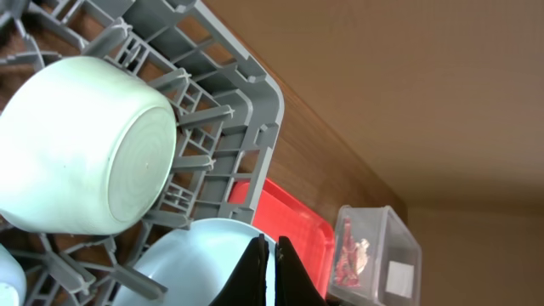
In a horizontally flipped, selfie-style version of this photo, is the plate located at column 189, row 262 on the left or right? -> Right.
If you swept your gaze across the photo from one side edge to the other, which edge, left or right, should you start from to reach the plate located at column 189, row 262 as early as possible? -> Left.
